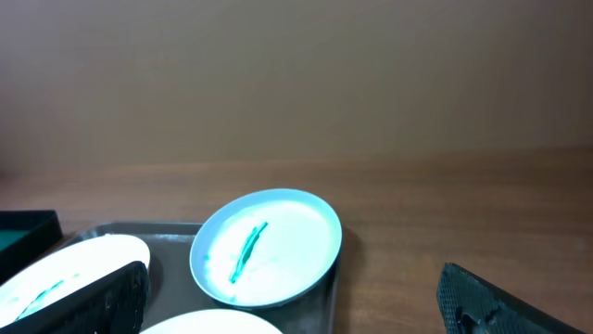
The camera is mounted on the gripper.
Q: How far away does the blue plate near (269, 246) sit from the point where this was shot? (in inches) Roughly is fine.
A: 15in
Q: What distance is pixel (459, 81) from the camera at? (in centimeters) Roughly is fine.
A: 52cm
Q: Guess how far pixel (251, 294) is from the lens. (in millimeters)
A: 320mm
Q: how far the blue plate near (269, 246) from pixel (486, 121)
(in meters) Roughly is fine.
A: 0.46m
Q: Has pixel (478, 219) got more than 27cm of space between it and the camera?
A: yes
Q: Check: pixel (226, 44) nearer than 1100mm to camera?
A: yes
